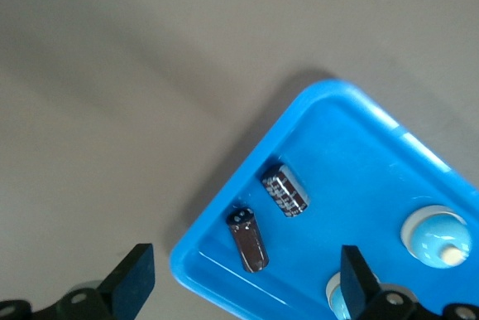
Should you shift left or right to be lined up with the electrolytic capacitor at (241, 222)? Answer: left
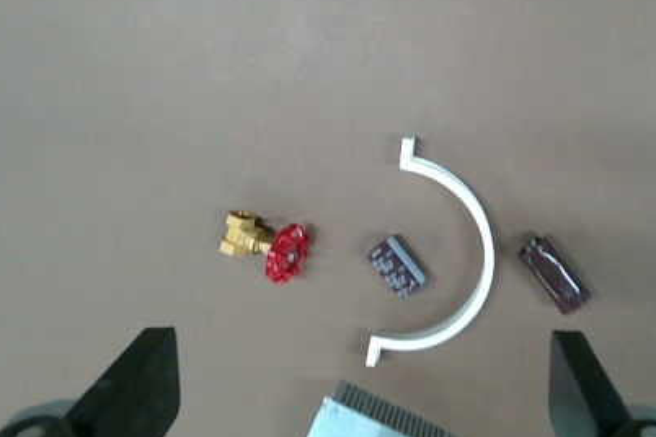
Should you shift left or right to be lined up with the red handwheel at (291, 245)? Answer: left
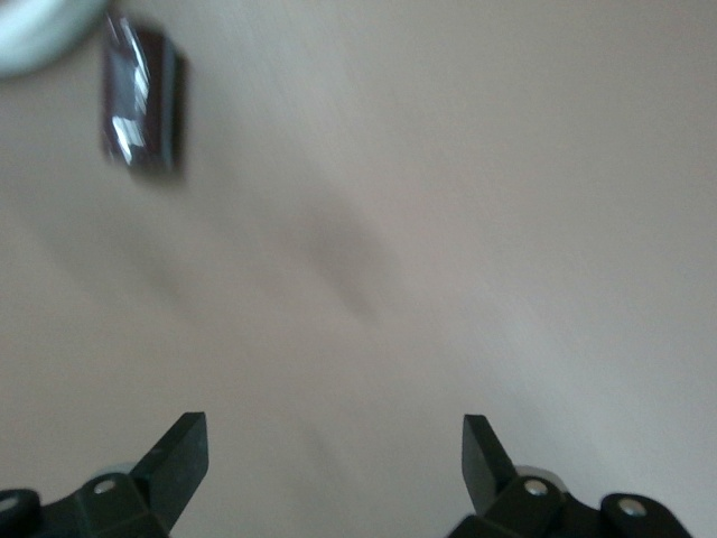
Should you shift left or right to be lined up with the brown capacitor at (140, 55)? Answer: left
